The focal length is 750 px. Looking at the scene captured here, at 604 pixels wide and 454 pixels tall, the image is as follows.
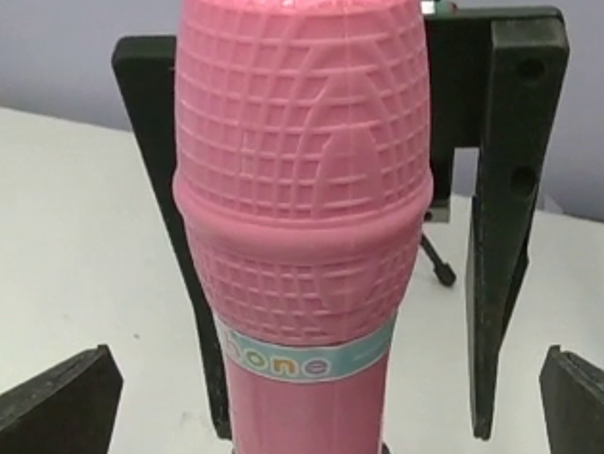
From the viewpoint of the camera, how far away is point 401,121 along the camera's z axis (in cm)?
11.7

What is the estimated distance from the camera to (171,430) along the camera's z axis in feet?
1.82

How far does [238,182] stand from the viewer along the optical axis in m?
0.12

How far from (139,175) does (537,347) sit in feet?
1.44

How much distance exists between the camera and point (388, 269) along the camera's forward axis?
128 millimetres

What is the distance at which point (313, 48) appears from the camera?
0.11 metres

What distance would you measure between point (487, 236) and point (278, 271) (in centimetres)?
11.6

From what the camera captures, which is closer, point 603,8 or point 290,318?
point 290,318

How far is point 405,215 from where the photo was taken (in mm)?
125

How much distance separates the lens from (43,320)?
638 millimetres

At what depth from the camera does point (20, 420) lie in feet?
0.36

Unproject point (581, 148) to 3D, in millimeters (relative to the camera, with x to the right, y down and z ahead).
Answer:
(292, -82, 770)

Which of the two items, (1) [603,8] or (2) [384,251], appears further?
(1) [603,8]

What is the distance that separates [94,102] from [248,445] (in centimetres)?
80.4

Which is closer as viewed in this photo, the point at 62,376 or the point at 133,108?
the point at 62,376

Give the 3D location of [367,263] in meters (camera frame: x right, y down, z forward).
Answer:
(0.011, 0.006, 0.124)

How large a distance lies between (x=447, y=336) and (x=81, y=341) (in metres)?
0.30

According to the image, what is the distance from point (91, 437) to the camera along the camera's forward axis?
0.14 metres

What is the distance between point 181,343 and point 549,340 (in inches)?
12.26

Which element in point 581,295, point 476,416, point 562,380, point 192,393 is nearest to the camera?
point 562,380

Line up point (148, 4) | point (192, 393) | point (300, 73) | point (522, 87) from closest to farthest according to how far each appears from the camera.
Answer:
point (300, 73) < point (522, 87) < point (192, 393) < point (148, 4)

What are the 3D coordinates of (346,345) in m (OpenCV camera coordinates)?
(0.008, 0.022, 0.135)
